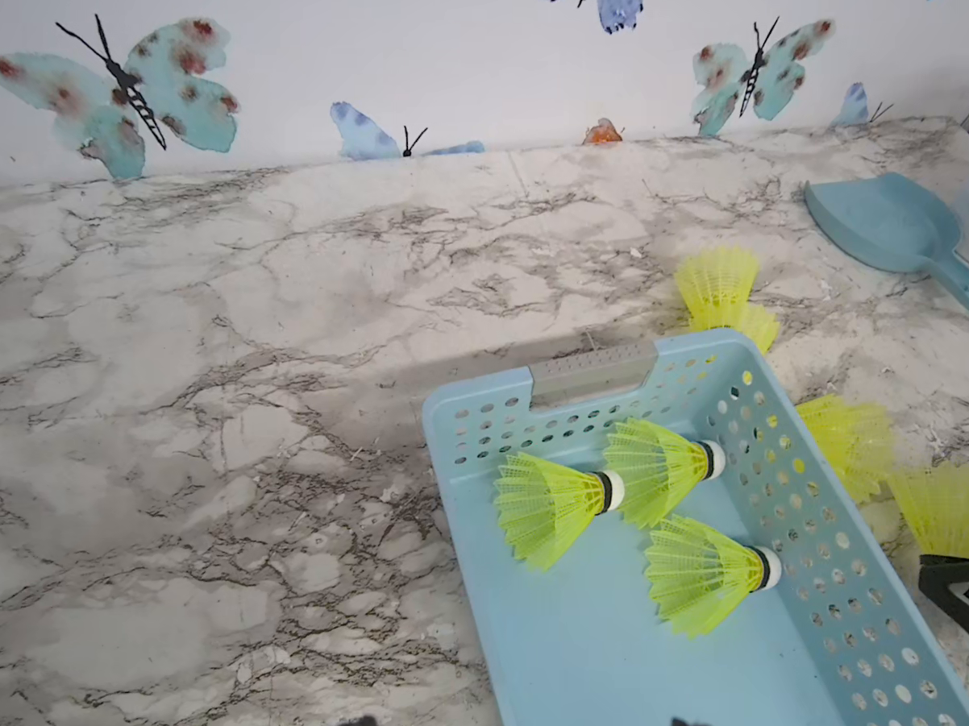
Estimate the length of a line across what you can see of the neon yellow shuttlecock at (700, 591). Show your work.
Real span: about 5.9 cm
Edges: (684, 632), (723, 535)
Span in the image = sqrt((723 - 684)^2 + (632 - 535)^2) = 105 px
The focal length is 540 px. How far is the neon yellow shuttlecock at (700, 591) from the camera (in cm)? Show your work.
Distance = focal length * real span / span in the image = 540 * 5.9 / 105 = 30.3 cm
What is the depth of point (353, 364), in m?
0.383
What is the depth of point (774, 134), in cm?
59.4
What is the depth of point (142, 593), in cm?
29.7
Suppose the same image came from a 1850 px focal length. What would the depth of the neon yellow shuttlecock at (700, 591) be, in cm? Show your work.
Distance = focal length * real span / span in the image = 1850 * 5.9 / 105 = 104.0 cm
